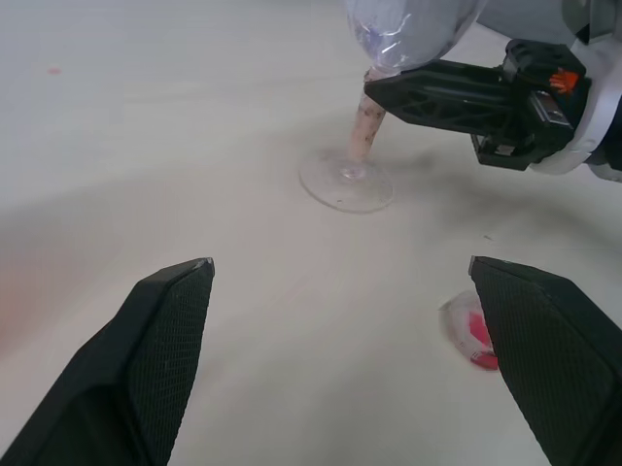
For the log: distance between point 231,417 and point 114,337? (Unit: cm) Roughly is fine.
Best guess: 8 cm.
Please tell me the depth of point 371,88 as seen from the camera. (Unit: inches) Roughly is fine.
Roughly 8 in.
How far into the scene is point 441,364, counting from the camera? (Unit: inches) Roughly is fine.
Roughly 7 in.
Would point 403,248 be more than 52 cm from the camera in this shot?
no
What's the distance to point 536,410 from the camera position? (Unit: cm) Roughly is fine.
7 cm, roughly.
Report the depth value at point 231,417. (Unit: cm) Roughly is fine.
13 cm from the camera.
